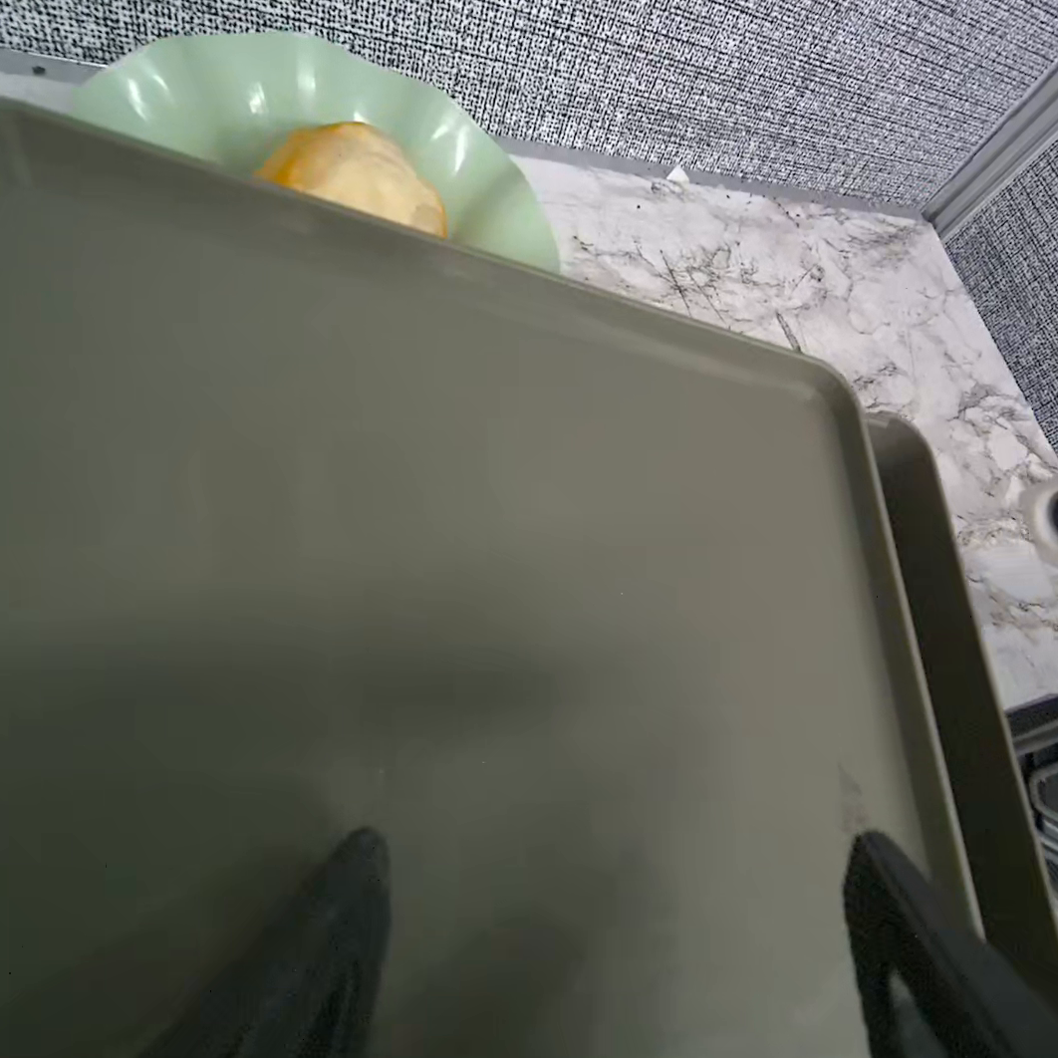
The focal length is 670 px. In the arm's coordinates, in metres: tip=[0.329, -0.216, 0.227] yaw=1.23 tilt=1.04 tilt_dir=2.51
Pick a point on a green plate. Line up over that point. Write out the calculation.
Green plate: at (165, 94)
Where the gripper would land: (531, 861)
Gap right in the picture ≈ -0.145 m
Gap up in the picture ≈ 0.299 m
Picture right, in the arm's axes = (cos(yaw), sin(yaw)) = (cos(1.23), sin(1.23)) = (0.334, 0.942)
Picture up, in the arm's axes = (-sin(yaw), cos(yaw)) = (-0.942, 0.334)
Move = gap right * picture right + gap up * picture up = -0.145 * (0.334, 0.942) + 0.299 * (-0.942, 0.334) = (-0.330, -0.037) m
New position = tip + move = (0.329, -0.216) + (-0.330, -0.037) = (-0.001, -0.253) m
Distance to move = sqrt((-0.330)^2 + (-0.037)^2) = 0.332 m
Lined up already (within 0.02 m)? 0.332 >= 0.02, so no
